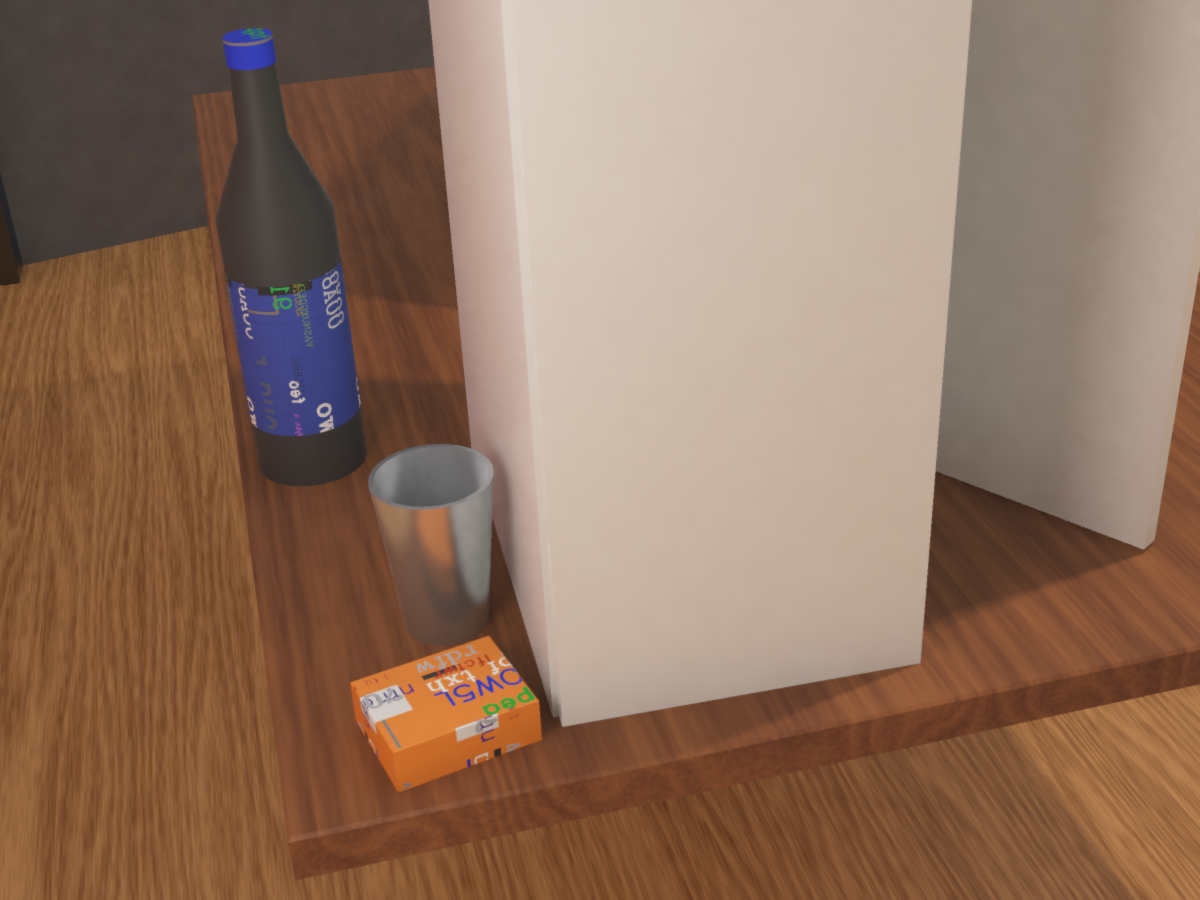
Input: Kindly provide the distance between the point at <743, 788> and the box seen at <445, 712>. Use centimetres.
Output: Approximately 97.8cm
Input: In terms of distance to the camera, which is greater: the cup seen at <437, 538> or the bottle seen at <285, 286>?
Output: The bottle
Input: Checking: how far is the cup seen at <437, 538> from the point at <608, 517>, in centimetres?
Output: Approximately 12.4cm
